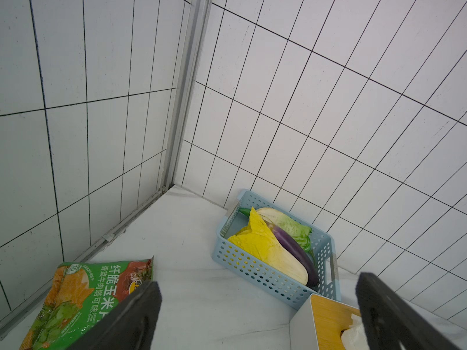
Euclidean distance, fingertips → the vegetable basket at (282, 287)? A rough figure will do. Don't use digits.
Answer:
Thirty-eight centimetres
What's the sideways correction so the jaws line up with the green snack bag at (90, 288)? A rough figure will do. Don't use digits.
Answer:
Twenty-four centimetres to the left
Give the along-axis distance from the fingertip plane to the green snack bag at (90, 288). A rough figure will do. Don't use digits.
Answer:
Fourteen centimetres
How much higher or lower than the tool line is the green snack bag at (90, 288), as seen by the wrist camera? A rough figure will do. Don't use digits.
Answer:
Twenty centimetres down
